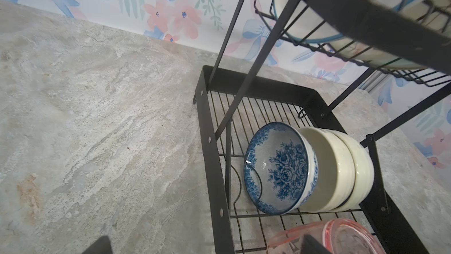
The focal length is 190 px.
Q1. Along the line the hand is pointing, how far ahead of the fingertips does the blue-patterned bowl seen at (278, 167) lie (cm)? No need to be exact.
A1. 19 centimetres

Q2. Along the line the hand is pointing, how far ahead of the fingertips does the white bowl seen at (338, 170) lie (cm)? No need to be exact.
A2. 12 centimetres

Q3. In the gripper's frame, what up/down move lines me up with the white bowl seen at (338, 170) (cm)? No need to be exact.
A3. down: 5 centimetres

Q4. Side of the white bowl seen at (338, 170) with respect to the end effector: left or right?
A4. right

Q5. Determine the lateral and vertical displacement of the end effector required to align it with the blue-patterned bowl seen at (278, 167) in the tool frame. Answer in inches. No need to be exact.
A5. right: 5 inches, then down: 4 inches

